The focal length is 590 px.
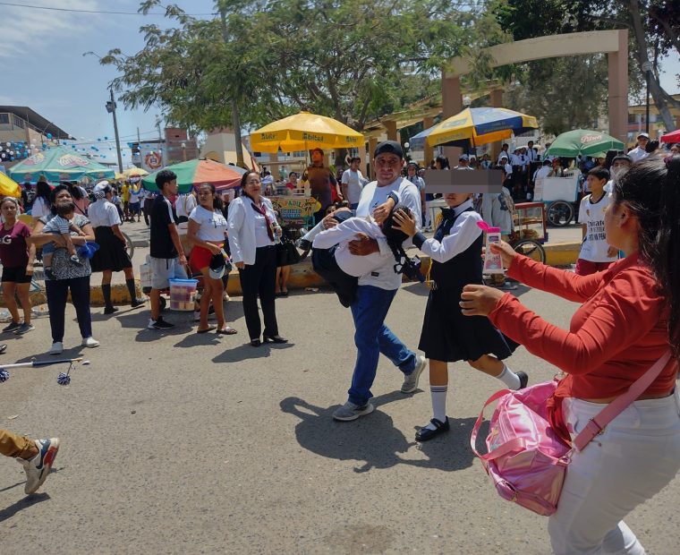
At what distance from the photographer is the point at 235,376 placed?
5316mm

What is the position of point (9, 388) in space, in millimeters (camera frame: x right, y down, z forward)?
(-2967, 992, 5258)

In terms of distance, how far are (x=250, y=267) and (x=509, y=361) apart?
2775mm

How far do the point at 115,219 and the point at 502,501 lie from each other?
21.7 feet

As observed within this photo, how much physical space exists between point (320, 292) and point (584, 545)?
7.05 m

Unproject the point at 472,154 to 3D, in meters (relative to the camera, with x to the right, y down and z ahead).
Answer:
(4.26, -3.94, 18.77)

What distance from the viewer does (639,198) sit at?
5.63ft

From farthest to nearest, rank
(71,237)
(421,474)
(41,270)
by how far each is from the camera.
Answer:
(41,270)
(71,237)
(421,474)

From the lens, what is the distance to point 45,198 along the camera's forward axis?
9227 millimetres

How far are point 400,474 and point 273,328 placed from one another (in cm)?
308

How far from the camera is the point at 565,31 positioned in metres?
22.7

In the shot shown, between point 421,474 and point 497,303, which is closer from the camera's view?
point 497,303

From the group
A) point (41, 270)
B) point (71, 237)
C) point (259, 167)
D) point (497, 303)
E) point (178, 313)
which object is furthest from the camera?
point (259, 167)

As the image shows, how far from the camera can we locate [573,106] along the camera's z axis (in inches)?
1296

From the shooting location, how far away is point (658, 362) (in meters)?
1.73

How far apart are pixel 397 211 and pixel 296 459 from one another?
5.52 ft

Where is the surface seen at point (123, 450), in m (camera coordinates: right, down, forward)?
(-1.46, 1.17, 3.96)

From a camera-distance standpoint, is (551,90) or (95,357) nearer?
(95,357)

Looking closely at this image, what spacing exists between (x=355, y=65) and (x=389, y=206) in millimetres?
15120

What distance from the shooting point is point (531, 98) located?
3453 centimetres

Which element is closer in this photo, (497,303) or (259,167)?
(497,303)

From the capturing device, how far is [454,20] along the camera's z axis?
1866 cm

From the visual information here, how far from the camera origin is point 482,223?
278 cm
